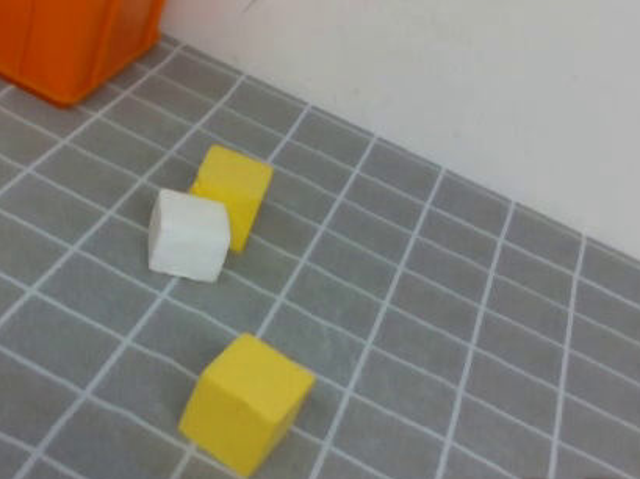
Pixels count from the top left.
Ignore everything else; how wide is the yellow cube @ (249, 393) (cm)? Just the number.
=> 3.9
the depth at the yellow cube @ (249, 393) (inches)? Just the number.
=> 14.2
